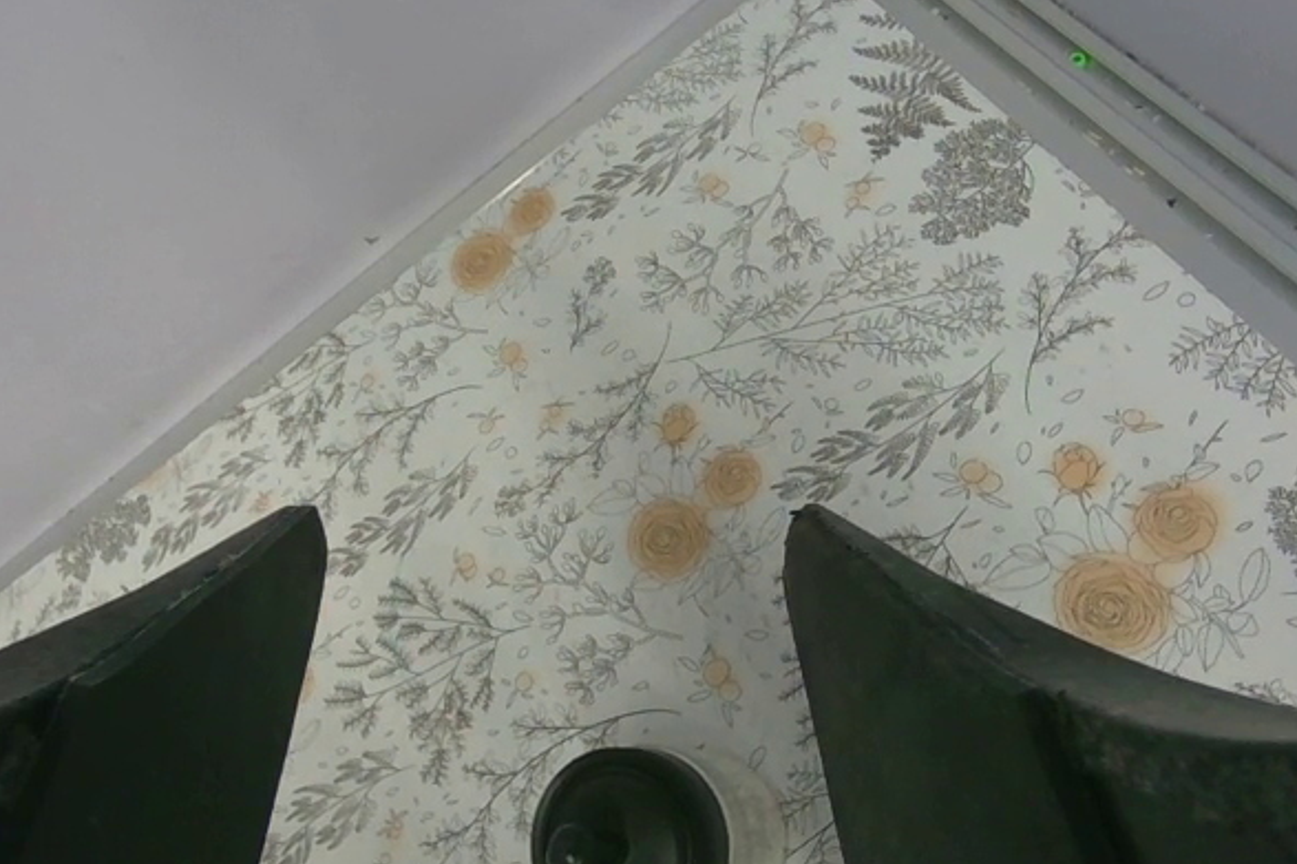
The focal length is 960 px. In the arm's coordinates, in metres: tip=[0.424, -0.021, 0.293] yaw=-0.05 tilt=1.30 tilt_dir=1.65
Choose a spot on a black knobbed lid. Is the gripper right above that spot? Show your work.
Black knobbed lid: pixel (626, 820)
Spot straight below the gripper: (854, 702)
Offset right in the image ≈ -0.058 m
Offset up in the image ≈ -0.044 m
Image right, in the arm's axes = (cos(yaw), sin(yaw)) = (cos(-0.05), sin(-0.05)) = (0.999, -0.050)
Image up, in the arm's axes = (-sin(yaw), cos(yaw)) = (0.050, 0.999)
Move = offset right × image right + offset up × image up = -0.058 × (0.999, -0.050) + (-0.044) × (0.050, 0.999) = (-0.060, -0.041) m
New position = tip + move = (0.424, -0.021) + (-0.060, -0.041) = (0.364, -0.062) m
Distance to move = √((-0.060)² + (-0.041)²) = 0.073 m
Lined up (within 0.02 m)? 0.073 ≥ 0.02, so no
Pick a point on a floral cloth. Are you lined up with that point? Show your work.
Floral cloth: pixel (803, 299)
Spot straight below the gripper: (854, 702)
Offset right in the image ≈ -0.002 m
Offset up in the image ≈ 0.187 m
Image right, in the arm's axes = (cos(yaw), sin(yaw)) = (cos(-0.05), sin(-0.05)) = (0.999, -0.050)
Image up, in the arm's axes = (-sin(yaw), cos(yaw)) = (0.050, 0.999)
Move = offset right × image right + offset up × image up = -0.002 × (0.999, -0.050) + 0.187 × (0.050, 0.999) = (0.007, 0.187) m
New position = tip + move = (0.424, -0.021) + (0.007, 0.187) = (0.431, 0.166) m
Distance to move = √(0.007² + 0.187²) = 0.187 m
Lined up (within 0.02 m)? 0.187 ≥ 0.02, so no
